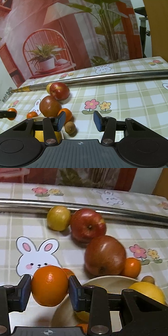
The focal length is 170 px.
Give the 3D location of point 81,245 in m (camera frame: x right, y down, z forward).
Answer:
(-0.004, -0.011, 0.314)

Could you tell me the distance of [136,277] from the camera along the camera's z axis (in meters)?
0.272

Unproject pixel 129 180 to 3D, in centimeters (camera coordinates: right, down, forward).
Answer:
(24.3, -35.1, 79.5)

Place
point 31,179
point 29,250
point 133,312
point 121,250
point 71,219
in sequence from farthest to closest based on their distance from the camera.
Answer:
point 31,179 > point 71,219 > point 29,250 > point 121,250 > point 133,312

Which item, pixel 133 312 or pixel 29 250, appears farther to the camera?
pixel 29 250

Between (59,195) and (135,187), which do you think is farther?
(135,187)

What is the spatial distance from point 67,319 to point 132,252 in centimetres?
19.9

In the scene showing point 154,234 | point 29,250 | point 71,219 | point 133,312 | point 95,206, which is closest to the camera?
point 133,312

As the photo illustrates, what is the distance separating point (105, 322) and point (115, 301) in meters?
0.031

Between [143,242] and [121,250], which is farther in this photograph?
[143,242]

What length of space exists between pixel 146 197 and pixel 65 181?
0.344 meters

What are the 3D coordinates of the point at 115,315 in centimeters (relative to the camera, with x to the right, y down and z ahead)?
(4.6, 8.6, 22.3)

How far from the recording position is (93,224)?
0.946 ft

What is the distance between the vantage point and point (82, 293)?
0.109 meters

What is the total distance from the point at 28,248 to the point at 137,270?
7.19 inches

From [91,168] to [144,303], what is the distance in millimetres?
709

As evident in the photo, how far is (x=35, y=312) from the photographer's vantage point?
20.8 cm

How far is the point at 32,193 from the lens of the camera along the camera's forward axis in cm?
39.5

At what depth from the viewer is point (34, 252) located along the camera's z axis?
0.894ft

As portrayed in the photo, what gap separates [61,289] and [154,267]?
25.0 centimetres

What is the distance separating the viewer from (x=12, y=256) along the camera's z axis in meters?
0.254

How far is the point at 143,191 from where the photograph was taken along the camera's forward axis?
114.8 centimetres

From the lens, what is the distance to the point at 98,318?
0.233 feet
